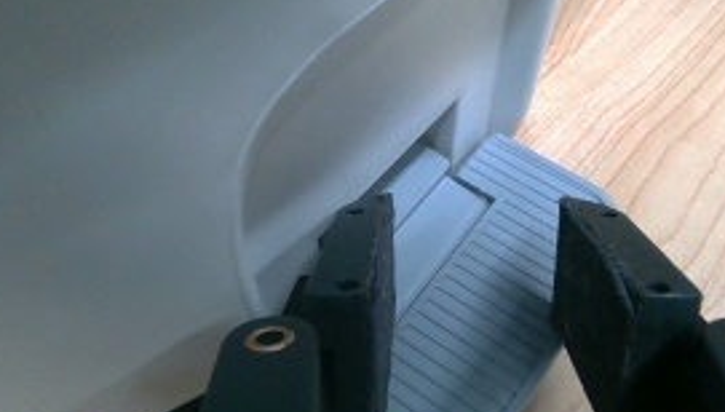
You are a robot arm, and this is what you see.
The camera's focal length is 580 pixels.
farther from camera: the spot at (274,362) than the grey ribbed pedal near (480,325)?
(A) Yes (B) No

B

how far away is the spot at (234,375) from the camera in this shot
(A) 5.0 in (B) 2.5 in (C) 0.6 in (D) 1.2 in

B

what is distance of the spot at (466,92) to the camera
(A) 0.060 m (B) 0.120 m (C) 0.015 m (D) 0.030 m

B

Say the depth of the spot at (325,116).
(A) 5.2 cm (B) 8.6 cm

B

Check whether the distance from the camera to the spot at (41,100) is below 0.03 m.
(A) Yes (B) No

B

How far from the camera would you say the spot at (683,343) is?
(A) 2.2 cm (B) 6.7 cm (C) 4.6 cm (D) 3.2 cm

B

